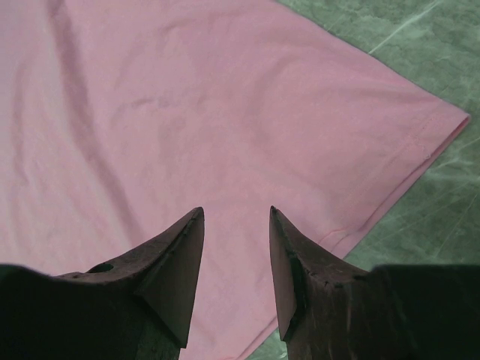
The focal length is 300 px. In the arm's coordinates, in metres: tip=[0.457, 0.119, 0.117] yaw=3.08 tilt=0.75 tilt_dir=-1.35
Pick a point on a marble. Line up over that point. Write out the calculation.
Marble: at (425, 39)
Going straight down, the gripper lands at: (270, 181)
Error right in the image ≈ 0.107 m
Error up in the image ≈ 0.105 m
Image right, in the arm's axes = (cos(yaw), sin(yaw)) = (cos(3.08), sin(3.08)) = (-0.998, 0.062)
Image up, in the arm's axes = (-sin(yaw), cos(yaw)) = (-0.062, -0.998)
Move = error right × image right + error up × image up = 0.107 × (-0.998, 0.062) + 0.105 × (-0.062, -0.998) = (-0.113, -0.098) m
New position = tip + move = (0.457, 0.119) + (-0.113, -0.098) = (0.344, 0.021) m
Distance to move = √((-0.113)² + (-0.098)²) = 0.150 m
Already lined up (within 0.02 m)? 0.150 ≥ 0.02, so no
